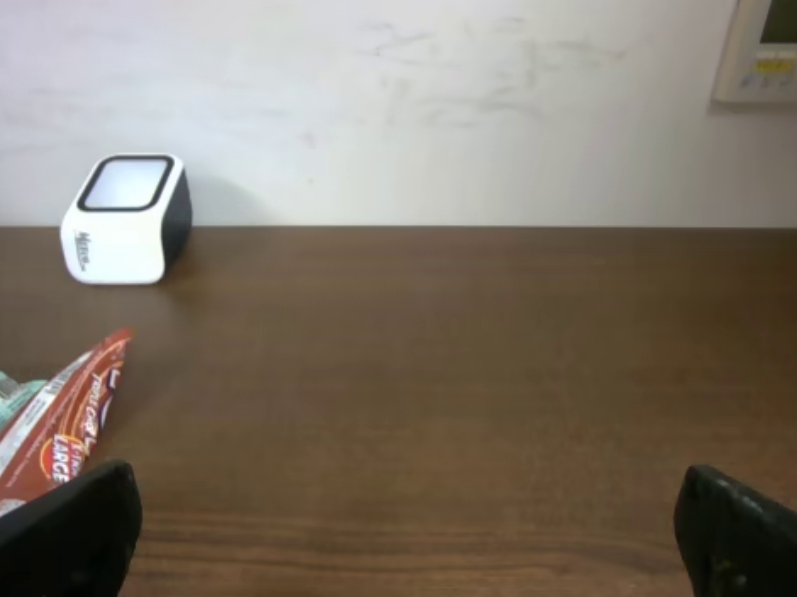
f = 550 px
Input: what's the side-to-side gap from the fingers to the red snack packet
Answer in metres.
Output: 0.206 meters left
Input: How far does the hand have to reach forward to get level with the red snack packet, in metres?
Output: 0.159 meters
